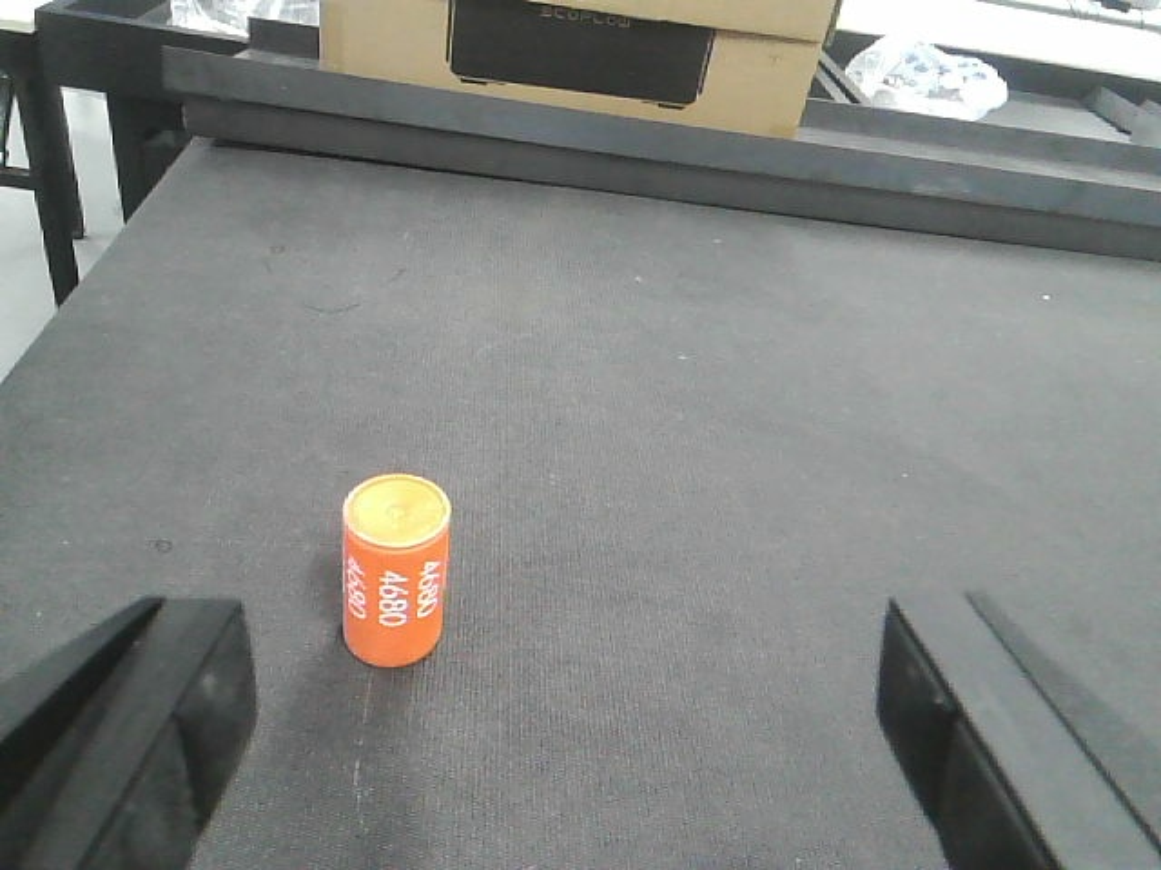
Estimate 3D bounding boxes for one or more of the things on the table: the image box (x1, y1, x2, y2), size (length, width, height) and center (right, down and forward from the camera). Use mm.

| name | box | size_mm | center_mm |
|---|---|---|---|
| orange cylindrical can | [343, 475, 452, 667] | [44, 42, 79] | [-84, 65, 405] |

